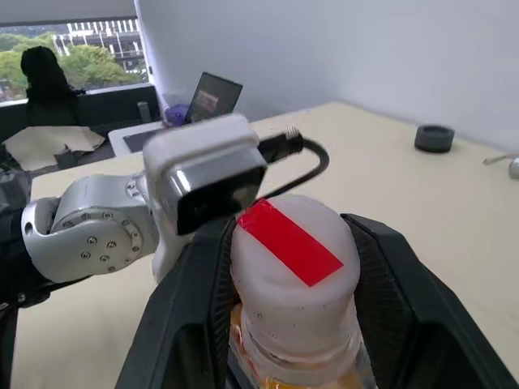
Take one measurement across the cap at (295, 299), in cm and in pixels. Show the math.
Physical span: about 4.7 cm
Opposite edges: (295, 195), (295, 360)
Span in pixels = 360 - 195 = 165 px
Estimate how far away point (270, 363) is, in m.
0.10
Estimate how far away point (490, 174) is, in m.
0.52
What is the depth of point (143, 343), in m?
0.06
